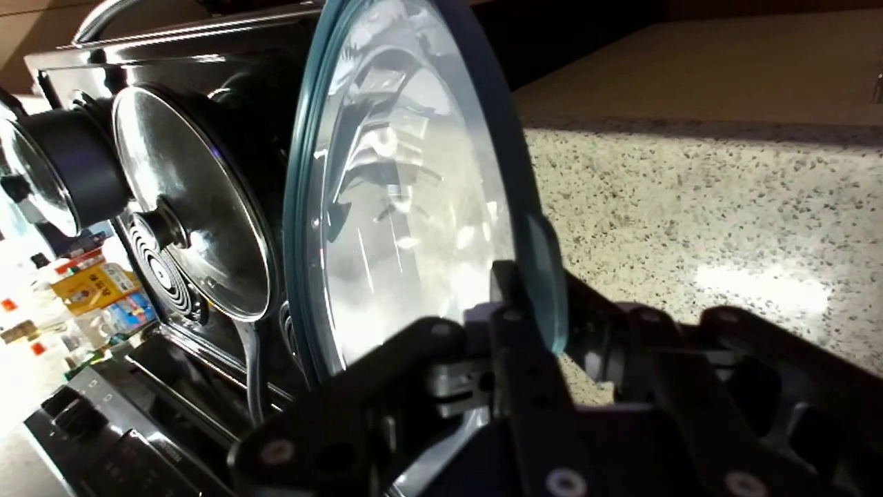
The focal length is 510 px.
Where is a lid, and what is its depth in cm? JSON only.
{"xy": [201, 219], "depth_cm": 50.2}
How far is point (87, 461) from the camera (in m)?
0.812
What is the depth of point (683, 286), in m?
0.367
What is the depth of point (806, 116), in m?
0.302
